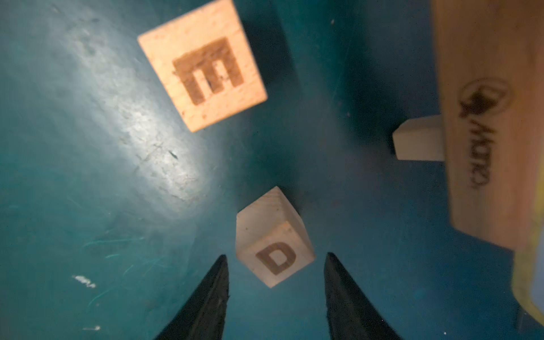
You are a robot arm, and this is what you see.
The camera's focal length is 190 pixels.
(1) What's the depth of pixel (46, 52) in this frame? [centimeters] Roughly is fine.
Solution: The depth is 8 cm.
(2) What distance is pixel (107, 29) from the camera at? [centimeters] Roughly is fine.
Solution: It's 8 cm away.
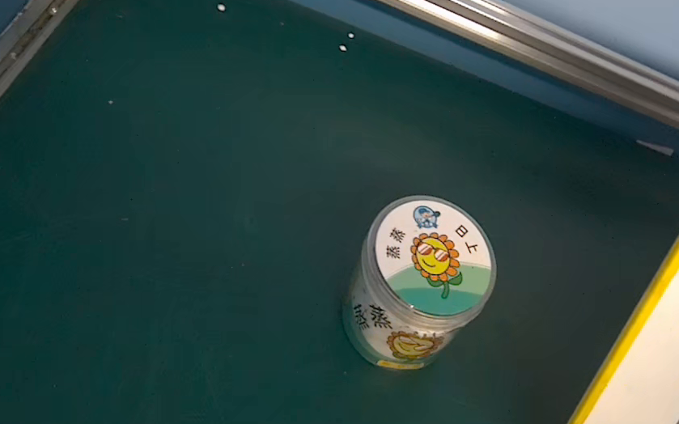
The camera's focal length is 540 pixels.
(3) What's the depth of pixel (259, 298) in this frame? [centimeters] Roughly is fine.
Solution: The depth is 39 cm.
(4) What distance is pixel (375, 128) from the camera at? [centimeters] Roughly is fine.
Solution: It's 48 cm away.
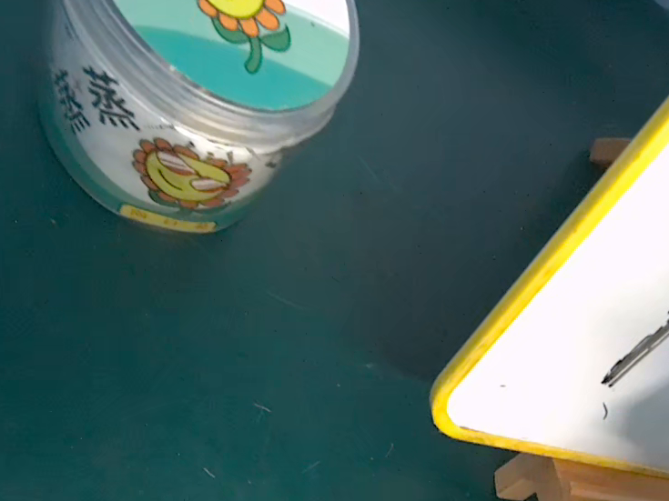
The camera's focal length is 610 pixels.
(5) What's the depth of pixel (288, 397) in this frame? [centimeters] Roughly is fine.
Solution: The depth is 26 cm.
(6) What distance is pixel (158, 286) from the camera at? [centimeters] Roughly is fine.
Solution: It's 25 cm away.
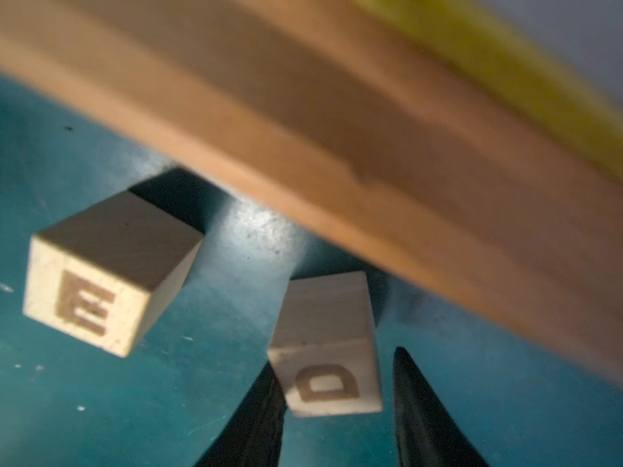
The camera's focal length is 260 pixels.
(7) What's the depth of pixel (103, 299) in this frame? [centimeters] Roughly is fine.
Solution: The depth is 7 cm.
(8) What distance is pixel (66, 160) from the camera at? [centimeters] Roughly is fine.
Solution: It's 9 cm away.
